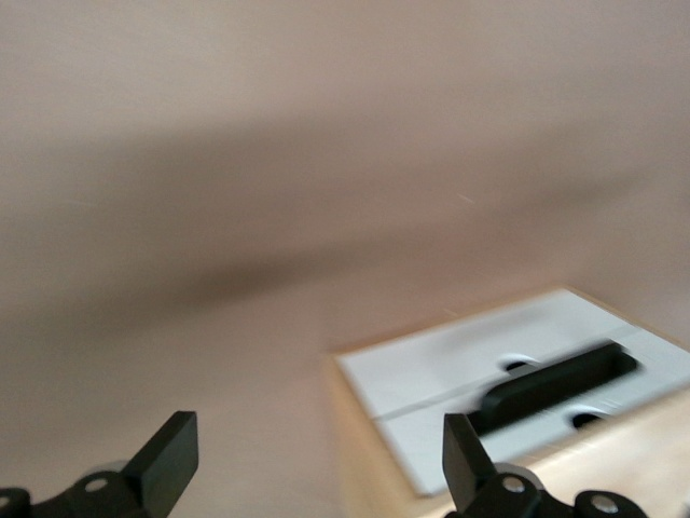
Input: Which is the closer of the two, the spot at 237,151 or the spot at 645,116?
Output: The spot at 237,151.
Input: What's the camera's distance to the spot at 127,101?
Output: ~307 mm.
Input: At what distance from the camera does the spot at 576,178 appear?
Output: ~509 mm.
